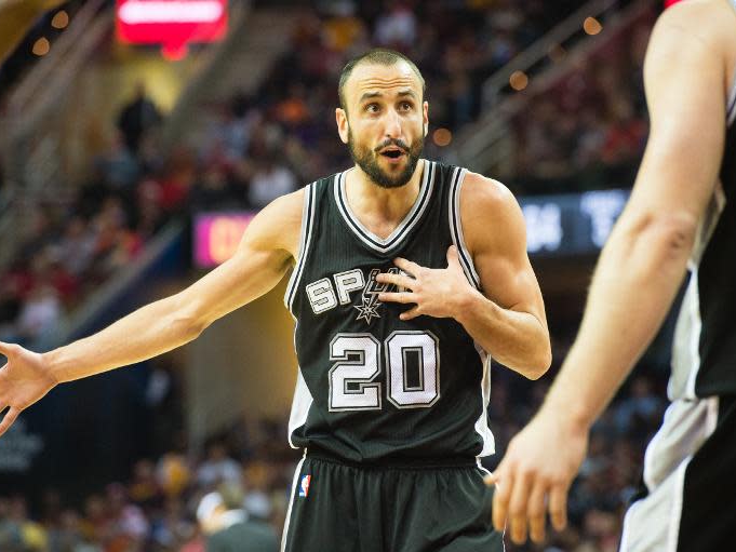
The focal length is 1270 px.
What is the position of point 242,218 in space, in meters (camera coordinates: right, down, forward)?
(-1.62, -0.74, 16.37)

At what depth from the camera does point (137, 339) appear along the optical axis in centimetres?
512

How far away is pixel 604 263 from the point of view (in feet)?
8.79

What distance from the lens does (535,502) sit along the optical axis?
8.59 ft

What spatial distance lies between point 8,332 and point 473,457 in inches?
499

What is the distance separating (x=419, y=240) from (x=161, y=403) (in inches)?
510

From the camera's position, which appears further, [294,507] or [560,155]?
[560,155]

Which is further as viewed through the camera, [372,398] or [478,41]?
[478,41]

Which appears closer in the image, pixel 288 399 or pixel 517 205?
pixel 517 205

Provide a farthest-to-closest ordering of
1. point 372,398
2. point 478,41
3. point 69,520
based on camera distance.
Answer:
point 478,41 → point 69,520 → point 372,398

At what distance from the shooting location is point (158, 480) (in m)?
15.7

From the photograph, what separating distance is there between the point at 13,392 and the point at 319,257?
134cm

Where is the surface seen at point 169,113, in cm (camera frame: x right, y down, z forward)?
(-334, -272, 2131)

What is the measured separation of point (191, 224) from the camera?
661 inches

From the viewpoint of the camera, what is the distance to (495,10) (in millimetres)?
19007

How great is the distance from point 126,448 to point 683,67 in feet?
48.2

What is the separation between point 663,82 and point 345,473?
2387 millimetres

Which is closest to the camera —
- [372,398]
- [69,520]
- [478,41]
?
[372,398]

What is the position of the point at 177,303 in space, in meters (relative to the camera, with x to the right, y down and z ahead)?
(-0.78, 0.11, 5.19)

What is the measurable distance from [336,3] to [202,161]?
3929 millimetres

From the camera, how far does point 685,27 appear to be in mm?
2833

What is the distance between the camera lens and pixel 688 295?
117 inches

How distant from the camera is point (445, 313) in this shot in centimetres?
438
